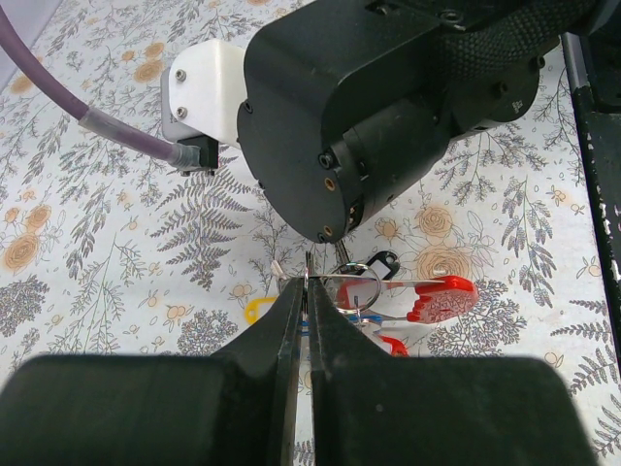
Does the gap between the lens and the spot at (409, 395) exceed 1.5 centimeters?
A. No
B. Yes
B. Yes
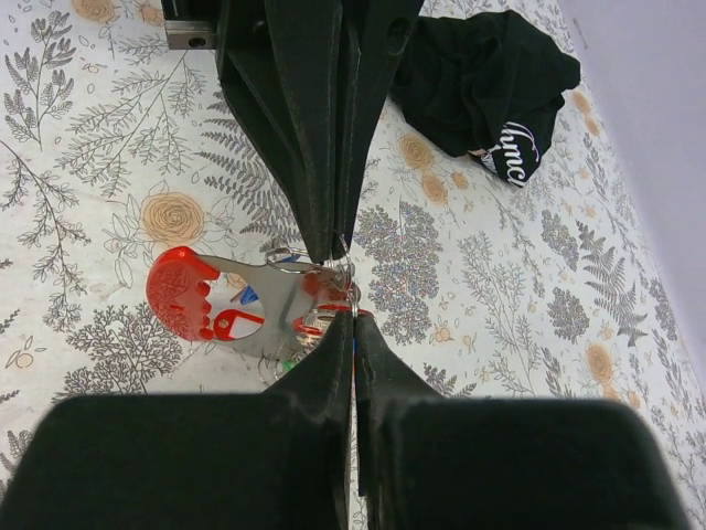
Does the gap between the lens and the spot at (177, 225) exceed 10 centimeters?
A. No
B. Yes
B. Yes
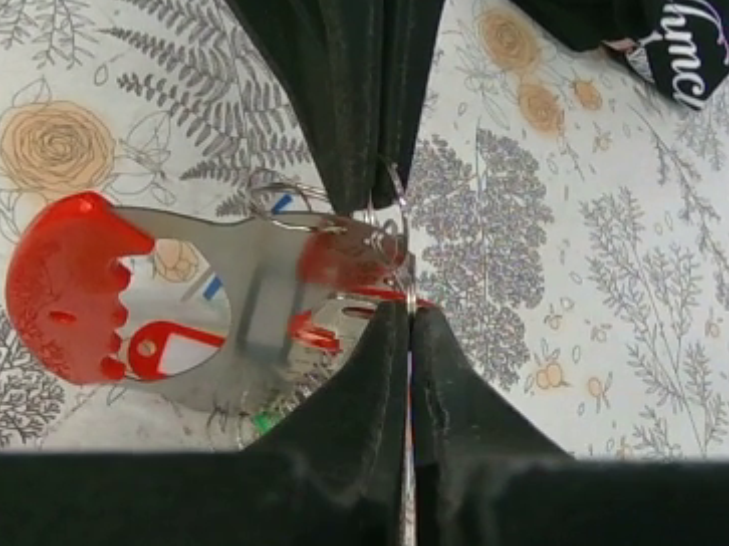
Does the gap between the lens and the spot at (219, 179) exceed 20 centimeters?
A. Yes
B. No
A. Yes
